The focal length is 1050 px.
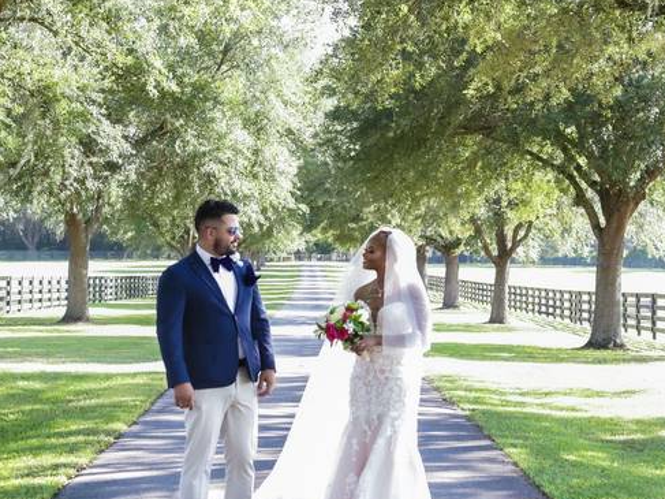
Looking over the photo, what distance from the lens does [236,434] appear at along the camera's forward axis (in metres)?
6.08

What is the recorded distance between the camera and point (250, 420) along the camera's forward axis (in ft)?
20.0

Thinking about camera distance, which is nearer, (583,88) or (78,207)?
(583,88)

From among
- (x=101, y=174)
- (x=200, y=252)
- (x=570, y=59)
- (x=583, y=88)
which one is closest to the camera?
(x=200, y=252)

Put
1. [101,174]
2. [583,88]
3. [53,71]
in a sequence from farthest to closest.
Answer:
[101,174], [53,71], [583,88]

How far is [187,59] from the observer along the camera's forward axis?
29138 millimetres

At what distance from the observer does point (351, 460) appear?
20.6ft

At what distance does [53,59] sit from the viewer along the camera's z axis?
69.9ft

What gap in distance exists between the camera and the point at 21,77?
21.5 metres

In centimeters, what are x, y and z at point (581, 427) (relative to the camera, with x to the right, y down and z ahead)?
(273, 195, 1139)

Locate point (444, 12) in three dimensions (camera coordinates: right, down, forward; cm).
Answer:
(130, -275, 1216)

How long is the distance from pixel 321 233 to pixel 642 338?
59.6 ft

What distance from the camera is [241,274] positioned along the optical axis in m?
6.15

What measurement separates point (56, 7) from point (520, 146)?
9452 millimetres

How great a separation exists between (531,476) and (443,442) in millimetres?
1851

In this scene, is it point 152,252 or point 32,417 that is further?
point 152,252

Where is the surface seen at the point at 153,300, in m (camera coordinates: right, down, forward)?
(-10.42, 2.95, 61.55)

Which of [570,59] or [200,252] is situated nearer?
[200,252]

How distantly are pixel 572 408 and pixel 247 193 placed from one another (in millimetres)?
16854

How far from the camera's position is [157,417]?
38.0ft

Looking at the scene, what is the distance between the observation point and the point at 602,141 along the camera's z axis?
20990mm

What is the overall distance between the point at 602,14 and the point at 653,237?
2130cm

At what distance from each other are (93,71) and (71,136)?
1613 mm
